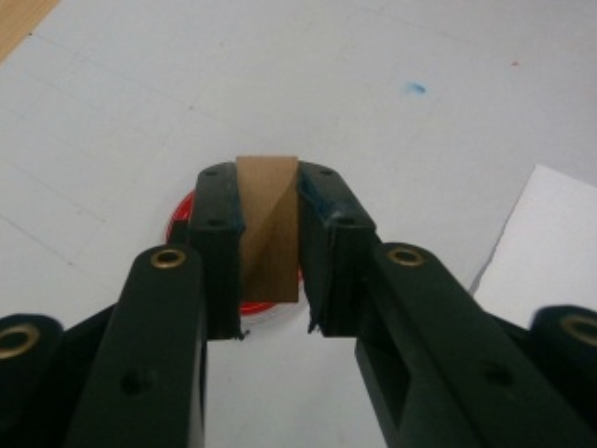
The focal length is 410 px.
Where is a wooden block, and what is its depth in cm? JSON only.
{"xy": [265, 172], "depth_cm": 10.0}
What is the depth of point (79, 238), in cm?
23.5
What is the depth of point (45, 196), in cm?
24.9
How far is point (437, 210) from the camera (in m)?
0.21
